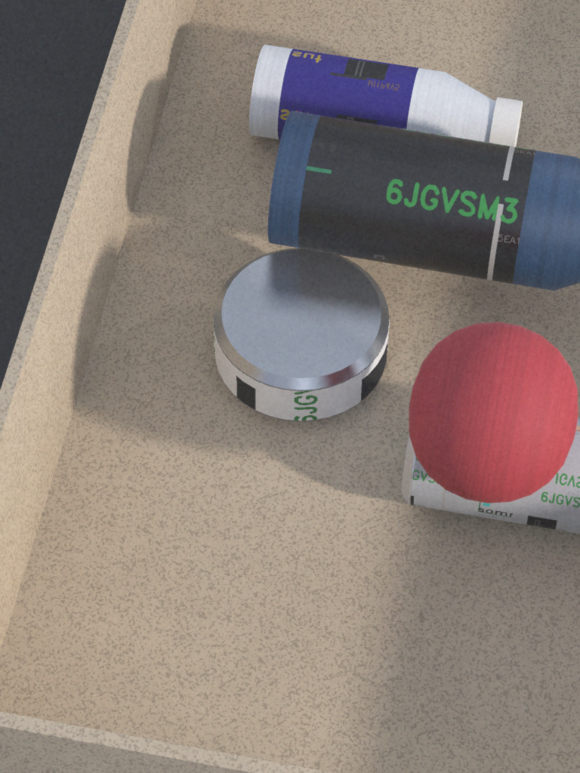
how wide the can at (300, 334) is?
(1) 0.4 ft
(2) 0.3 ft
(2)
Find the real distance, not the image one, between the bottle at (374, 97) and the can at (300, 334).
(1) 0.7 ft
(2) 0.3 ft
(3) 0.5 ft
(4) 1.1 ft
(3)
